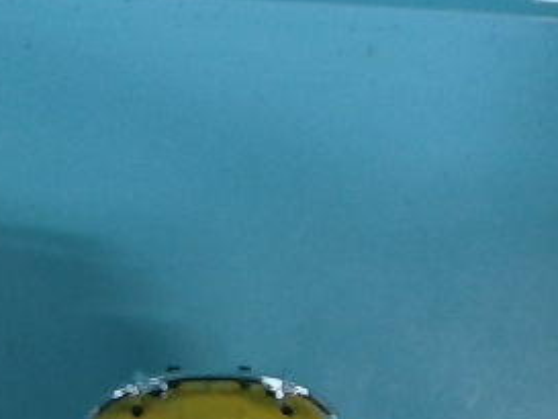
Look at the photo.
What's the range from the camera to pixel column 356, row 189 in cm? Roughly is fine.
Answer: 21 cm.
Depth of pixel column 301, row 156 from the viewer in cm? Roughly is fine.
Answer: 20 cm.
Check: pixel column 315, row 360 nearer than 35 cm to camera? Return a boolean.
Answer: True
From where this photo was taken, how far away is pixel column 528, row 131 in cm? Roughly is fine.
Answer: 21 cm.
